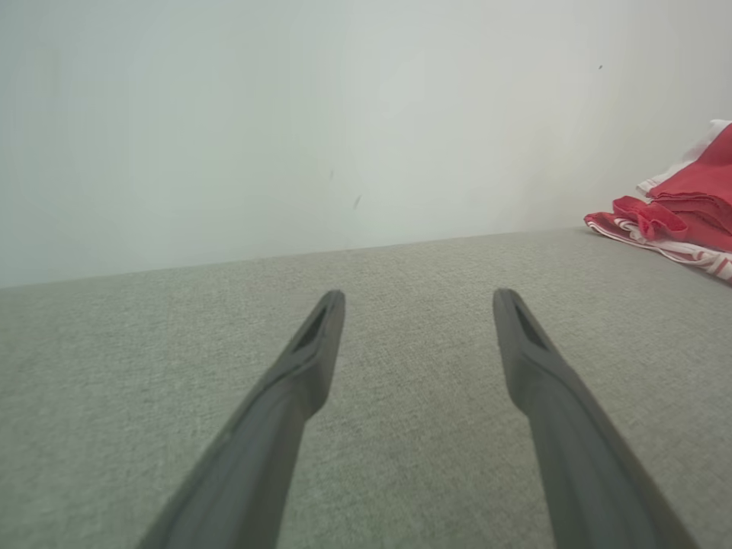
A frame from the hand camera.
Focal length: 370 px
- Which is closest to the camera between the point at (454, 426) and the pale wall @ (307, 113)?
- The nearer one is the point at (454, 426).
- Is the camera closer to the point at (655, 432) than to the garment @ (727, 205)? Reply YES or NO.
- YES
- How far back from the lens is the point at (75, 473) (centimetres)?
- Somewhere near 12.2cm.
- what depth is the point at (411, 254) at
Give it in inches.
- Its depth is about 12.6in.
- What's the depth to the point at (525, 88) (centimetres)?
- Roughly 51.2cm.
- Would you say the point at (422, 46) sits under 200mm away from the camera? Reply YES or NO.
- NO
